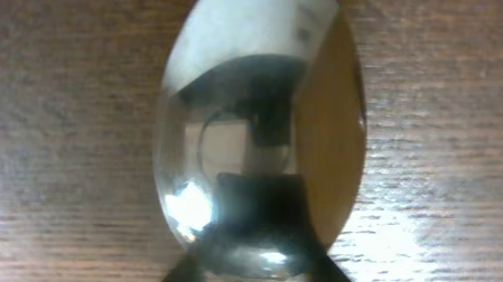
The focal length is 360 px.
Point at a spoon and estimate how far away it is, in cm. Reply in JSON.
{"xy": [259, 144], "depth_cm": 6.8}
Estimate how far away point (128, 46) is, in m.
0.07
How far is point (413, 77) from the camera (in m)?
0.07
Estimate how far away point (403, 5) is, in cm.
7.0
